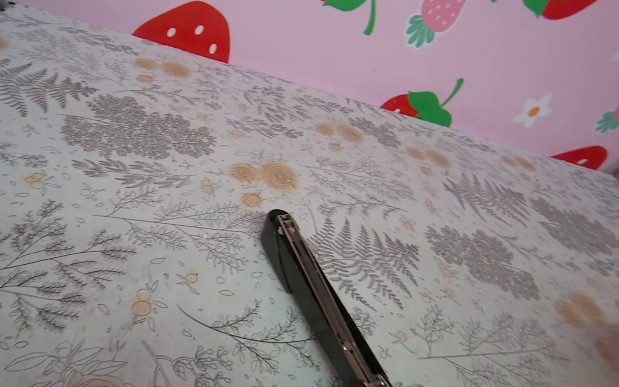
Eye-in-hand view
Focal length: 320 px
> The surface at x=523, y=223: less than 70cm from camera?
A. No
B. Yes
B
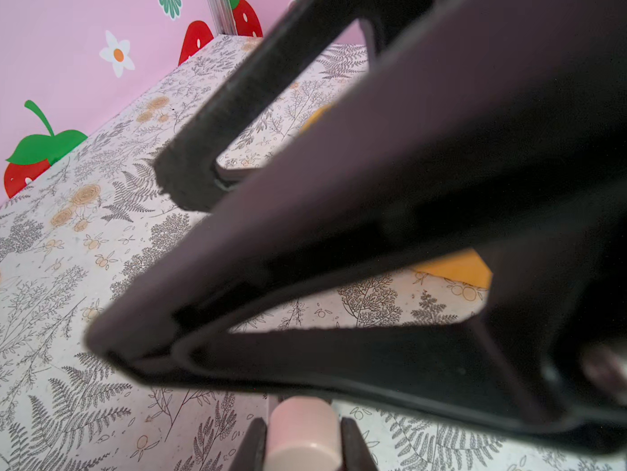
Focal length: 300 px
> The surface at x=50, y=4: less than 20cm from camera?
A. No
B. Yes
A
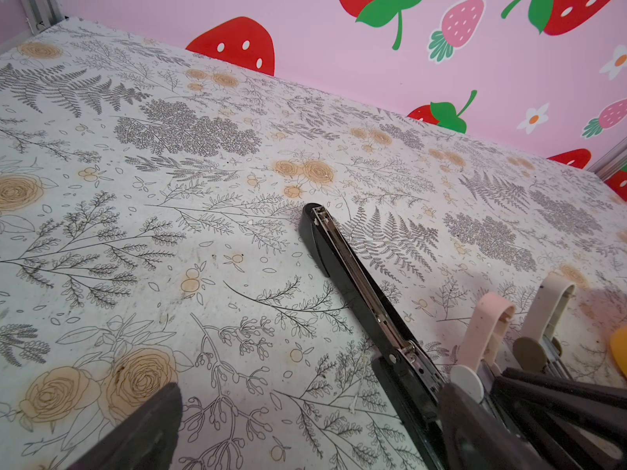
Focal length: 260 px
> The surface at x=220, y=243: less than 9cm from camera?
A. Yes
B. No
B
